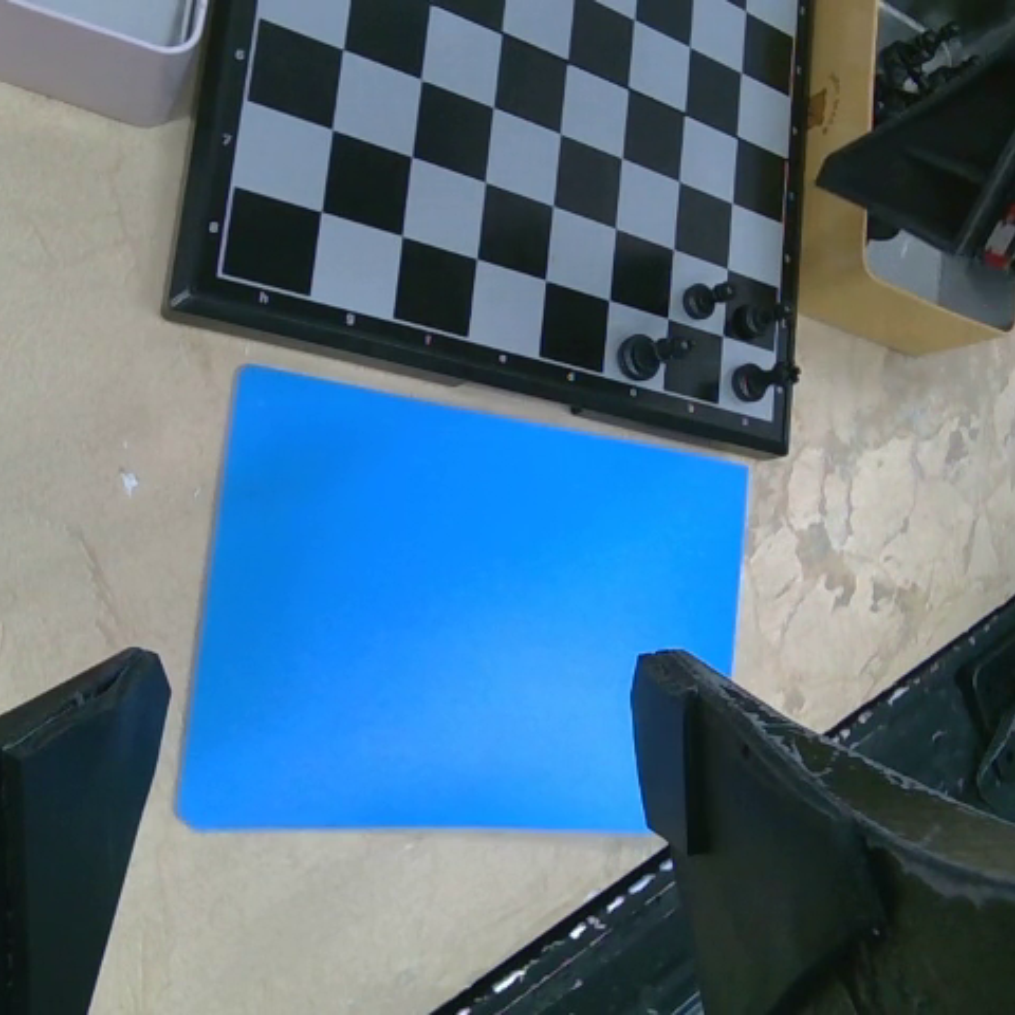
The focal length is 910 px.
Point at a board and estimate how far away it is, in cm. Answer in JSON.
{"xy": [491, 168], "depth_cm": 35.4}
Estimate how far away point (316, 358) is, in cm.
33.4
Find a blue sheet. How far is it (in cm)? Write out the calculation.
Pixel: (459, 561)
Edges: (439, 828), (497, 418)
Size in the image = √((497 - 439)² + (828 - 418)²) = 414 px
Real size ≈ 15.9 cm
Distance from the camera = focal length × real size / size in the image = 910 × 15.9 / 414 = 34.9 cm
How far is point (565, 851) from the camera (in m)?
0.373
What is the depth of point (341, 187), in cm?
32.5
